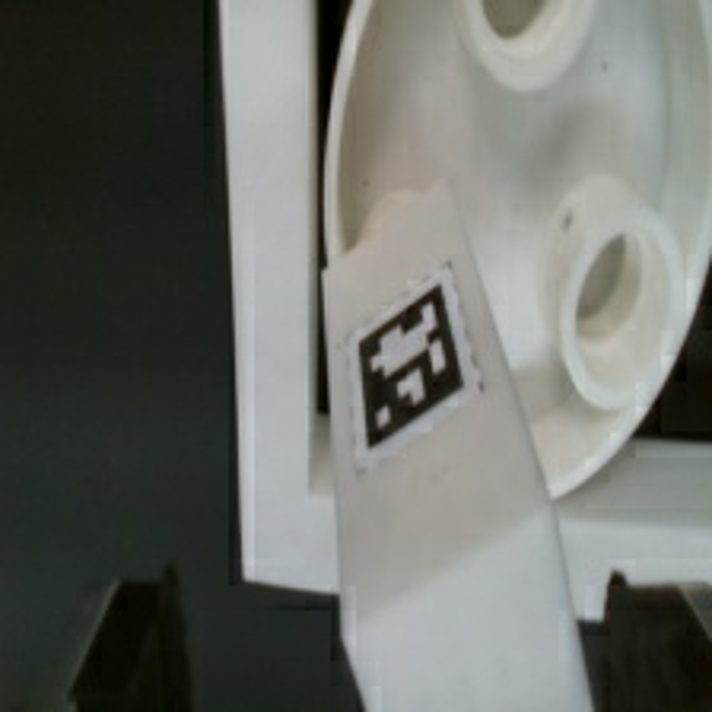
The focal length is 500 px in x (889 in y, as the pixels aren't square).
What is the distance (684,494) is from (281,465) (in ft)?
0.405

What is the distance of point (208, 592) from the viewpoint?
0.613 feet

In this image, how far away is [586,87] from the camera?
140mm

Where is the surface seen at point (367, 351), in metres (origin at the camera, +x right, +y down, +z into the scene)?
(0.001, 0.000, 0.106)

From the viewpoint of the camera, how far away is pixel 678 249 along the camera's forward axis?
129 mm

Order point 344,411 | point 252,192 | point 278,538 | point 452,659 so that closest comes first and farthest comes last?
point 452,659 < point 344,411 < point 252,192 < point 278,538

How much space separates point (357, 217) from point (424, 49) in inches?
1.23

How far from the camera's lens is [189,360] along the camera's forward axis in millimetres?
166

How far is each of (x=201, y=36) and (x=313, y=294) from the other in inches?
2.13

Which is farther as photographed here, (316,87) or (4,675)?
(4,675)

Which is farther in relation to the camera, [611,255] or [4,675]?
[4,675]

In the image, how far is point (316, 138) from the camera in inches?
5.03

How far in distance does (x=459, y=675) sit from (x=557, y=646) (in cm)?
1.5

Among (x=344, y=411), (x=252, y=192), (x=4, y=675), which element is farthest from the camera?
(x=4, y=675)

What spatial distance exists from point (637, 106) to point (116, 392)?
16.8 cm

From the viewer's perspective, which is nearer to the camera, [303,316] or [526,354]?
[303,316]

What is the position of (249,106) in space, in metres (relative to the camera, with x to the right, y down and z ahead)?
(-0.027, -0.033, 0.120)

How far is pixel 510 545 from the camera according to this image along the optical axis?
0.245 ft

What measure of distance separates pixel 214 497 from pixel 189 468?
0.41 inches

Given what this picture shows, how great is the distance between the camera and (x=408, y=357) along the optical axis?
0.100 m

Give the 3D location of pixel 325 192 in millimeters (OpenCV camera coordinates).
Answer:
(-9, -22, 123)

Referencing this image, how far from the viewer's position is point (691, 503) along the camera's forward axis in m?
0.153

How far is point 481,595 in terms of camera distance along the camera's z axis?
7.7 cm
